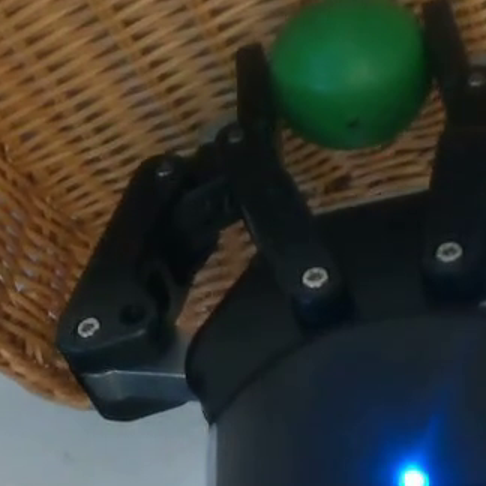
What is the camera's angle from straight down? Around 45 degrees
